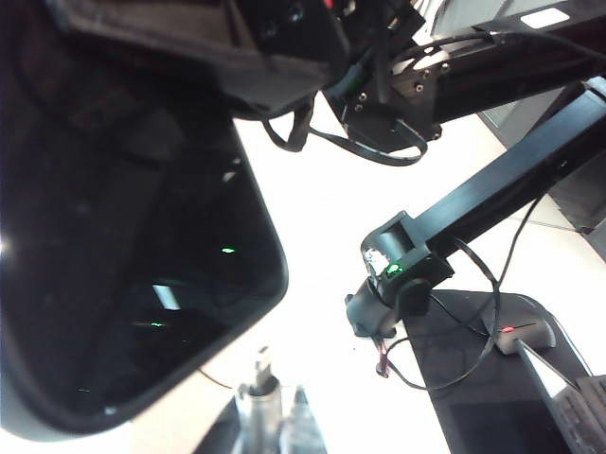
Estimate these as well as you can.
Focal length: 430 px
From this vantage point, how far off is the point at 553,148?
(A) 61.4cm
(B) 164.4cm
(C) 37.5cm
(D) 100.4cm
(C)
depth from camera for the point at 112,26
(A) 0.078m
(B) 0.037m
(A)
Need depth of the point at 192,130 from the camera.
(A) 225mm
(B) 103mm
(B)
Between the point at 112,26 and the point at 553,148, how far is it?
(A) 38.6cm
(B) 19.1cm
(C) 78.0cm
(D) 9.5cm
(A)
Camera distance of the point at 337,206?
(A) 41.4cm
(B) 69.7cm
(B)
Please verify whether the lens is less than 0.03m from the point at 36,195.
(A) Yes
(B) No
(B)
